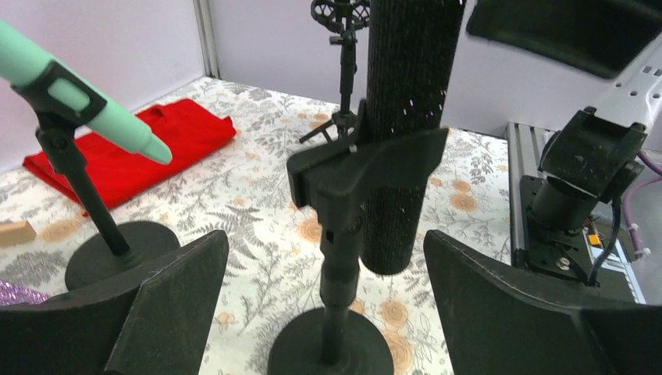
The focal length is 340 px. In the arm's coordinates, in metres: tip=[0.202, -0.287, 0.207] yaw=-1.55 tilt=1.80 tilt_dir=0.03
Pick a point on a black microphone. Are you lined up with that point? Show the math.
Black microphone: pixel (414, 25)
Where the gripper would land if lowered vertically: (327, 233)
Gap right in the image ≈ 0.032 m
Gap up in the image ≈ 0.037 m
Image right, in the arm's axes = (cos(yaw), sin(yaw)) = (cos(-1.55), sin(-1.55)) = (0.021, -1.000)
Image up, in the arm's axes = (-sin(yaw), cos(yaw)) = (1.000, 0.021)
Move = gap right × image right + gap up × image up = 0.032 × (0.021, -1.000) + 0.037 × (1.000, 0.021) = (0.038, -0.031) m
Goal = tip + move = (0.202, -0.287) + (0.038, -0.031) = (0.240, -0.318) m
Distance to move = √(0.038² + (-0.031)²) = 0.049 m
Lined up (within 0.02 m)? 0.049 ≥ 0.02, so no
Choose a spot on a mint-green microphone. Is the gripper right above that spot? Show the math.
Mint-green microphone: pixel (26, 60)
Where the gripper would land if lowered vertically: (327, 233)
Gap right in the image ≈ -0.216 m
Gap up in the image ≈ 0.135 m
Image right, in the arm's axes = (cos(yaw), sin(yaw)) = (cos(-1.55), sin(-1.55)) = (0.021, -1.000)
Image up, in the arm's axes = (-sin(yaw), cos(yaw)) = (1.000, 0.021)
Move = gap right × image right + gap up × image up = -0.216 × (0.021, -1.000) + 0.135 × (1.000, 0.021) = (0.130, 0.219) m
Goal = tip + move = (0.202, -0.287) + (0.130, 0.219) = (0.332, -0.068) m
Distance to move = √(0.130² + 0.219²) = 0.255 m
Lined up (within 0.02 m)? 0.255 ≥ 0.02, so no
